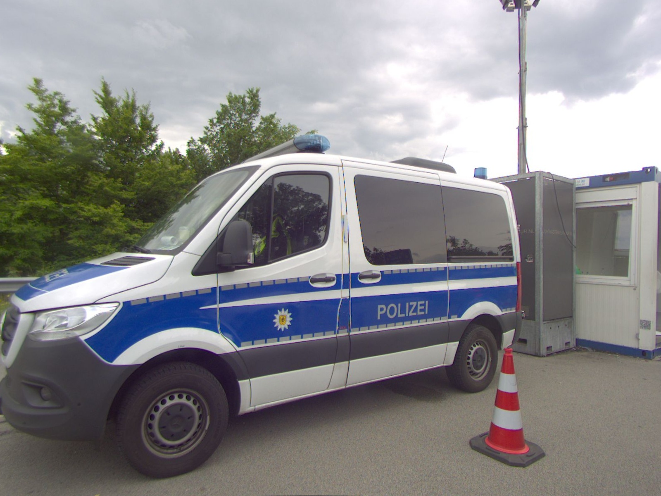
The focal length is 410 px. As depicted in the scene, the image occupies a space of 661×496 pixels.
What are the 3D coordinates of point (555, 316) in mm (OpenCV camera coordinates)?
(3674, 1085, 6820)

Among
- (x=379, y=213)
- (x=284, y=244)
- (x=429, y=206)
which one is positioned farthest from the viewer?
(x=284, y=244)

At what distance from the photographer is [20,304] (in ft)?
7.91

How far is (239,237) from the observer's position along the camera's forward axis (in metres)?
4.85

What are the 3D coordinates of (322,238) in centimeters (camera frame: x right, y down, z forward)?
(-7, -8, 331)

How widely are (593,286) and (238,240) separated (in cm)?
587

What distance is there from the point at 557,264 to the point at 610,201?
1.29 metres

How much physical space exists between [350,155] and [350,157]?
0.04 metres

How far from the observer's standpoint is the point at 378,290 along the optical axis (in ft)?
12.0

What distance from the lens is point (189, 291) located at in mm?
2643

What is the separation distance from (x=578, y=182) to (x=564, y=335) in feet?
8.13

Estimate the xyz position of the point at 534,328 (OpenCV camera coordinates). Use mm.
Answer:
(3087, 1177, 6298)

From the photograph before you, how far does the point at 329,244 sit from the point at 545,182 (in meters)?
4.63

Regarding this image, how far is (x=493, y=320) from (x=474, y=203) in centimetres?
132

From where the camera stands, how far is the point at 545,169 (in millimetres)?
6492

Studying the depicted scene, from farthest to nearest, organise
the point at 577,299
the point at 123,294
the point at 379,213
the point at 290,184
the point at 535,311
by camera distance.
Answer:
the point at 577,299, the point at 535,311, the point at 290,184, the point at 379,213, the point at 123,294

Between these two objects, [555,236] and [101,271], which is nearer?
[101,271]

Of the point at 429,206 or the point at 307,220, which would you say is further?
the point at 429,206

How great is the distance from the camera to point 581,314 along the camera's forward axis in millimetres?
7007

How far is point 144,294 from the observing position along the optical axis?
2.45 m

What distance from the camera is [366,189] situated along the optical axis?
12.0 ft

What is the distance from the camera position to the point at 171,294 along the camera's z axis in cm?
254

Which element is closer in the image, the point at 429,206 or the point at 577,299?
the point at 429,206
